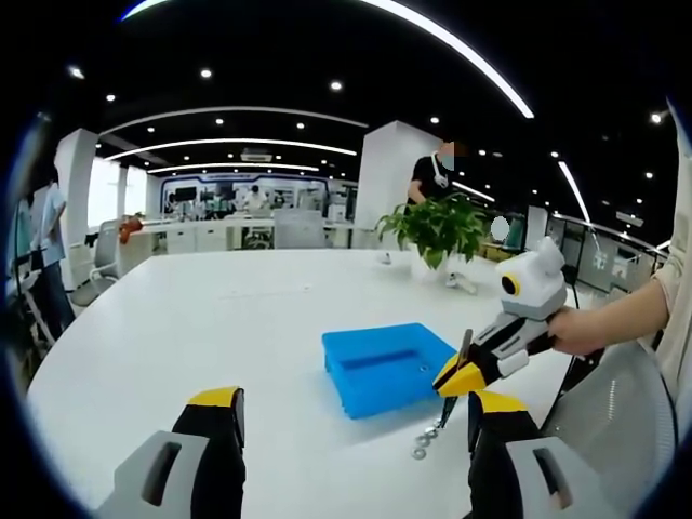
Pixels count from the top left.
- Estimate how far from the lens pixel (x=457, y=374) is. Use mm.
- approx. 198 mm
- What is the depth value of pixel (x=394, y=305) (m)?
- approx. 0.563 m
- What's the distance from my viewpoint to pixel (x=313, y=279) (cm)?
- approx. 69.0 cm
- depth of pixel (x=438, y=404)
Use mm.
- approx. 252 mm
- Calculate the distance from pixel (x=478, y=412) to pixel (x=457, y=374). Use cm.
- approx. 13.2 cm
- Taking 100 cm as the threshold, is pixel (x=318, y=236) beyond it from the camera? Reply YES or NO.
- YES
